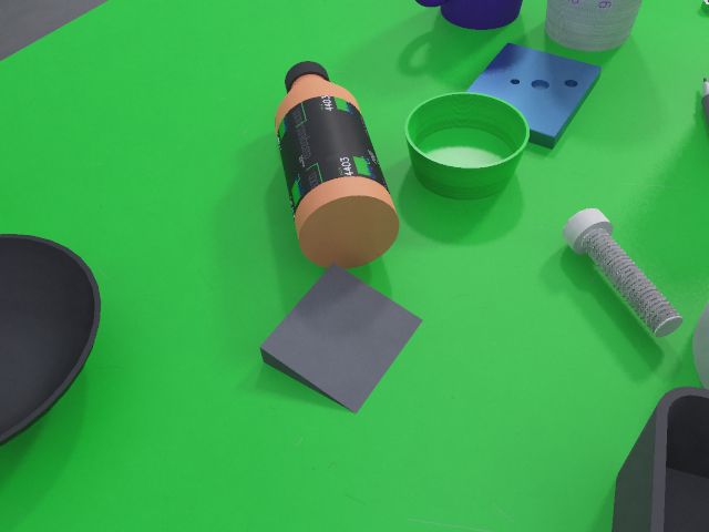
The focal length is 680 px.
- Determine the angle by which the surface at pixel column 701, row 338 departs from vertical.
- 0°.
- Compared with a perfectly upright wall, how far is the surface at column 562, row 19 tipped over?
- 4°.
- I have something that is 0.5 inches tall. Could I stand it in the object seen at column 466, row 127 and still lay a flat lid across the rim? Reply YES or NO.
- YES.
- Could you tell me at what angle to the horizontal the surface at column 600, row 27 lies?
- 86°.
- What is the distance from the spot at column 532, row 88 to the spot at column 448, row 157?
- 3.7 inches.
